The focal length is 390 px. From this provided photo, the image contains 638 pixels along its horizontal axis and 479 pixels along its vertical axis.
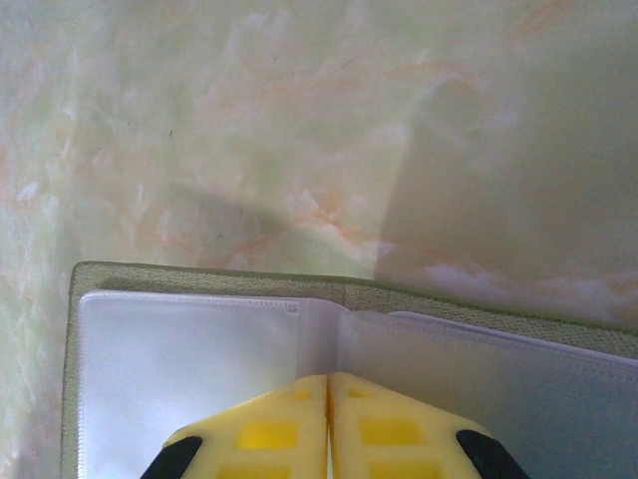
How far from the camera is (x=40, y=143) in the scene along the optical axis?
0.201 metres

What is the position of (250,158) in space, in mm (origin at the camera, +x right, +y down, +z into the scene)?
(-22, -25, 118)

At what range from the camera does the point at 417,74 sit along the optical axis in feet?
0.287

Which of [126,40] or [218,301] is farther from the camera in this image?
[126,40]

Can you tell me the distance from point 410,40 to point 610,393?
0.082 m

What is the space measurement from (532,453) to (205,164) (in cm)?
11.7

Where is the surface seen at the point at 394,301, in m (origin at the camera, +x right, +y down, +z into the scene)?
(0.017, 0.014, 0.091)

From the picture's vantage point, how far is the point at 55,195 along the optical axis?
0.636 feet

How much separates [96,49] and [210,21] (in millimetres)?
74

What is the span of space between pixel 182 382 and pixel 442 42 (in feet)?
0.372

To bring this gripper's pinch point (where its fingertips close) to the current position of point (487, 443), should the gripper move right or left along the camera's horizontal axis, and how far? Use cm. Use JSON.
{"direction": "right", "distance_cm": 2.4}

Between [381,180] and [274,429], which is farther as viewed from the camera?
[381,180]

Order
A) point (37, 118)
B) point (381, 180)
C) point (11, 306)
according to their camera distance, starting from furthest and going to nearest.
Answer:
1. point (11, 306)
2. point (37, 118)
3. point (381, 180)

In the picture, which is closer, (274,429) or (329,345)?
(274,429)

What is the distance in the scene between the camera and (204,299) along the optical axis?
115 mm

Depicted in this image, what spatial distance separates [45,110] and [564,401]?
24.3 centimetres

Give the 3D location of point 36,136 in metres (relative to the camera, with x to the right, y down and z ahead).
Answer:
(-0.151, -0.055, 0.203)

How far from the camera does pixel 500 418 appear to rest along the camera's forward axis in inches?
3.07

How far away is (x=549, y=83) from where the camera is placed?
7.3 cm

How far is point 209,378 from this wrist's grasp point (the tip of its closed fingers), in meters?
0.038

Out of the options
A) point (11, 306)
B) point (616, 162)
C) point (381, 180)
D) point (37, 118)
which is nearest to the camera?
point (616, 162)

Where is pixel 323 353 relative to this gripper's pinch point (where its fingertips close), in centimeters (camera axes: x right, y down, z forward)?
(-0.1, -0.8, 0.5)

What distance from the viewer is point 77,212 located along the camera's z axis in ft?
0.597

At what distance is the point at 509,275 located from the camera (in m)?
0.079

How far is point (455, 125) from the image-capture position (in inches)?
3.28

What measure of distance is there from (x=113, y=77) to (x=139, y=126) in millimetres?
29

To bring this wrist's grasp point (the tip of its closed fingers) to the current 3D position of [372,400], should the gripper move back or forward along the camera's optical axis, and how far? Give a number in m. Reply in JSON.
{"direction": "back", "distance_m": 0.017}
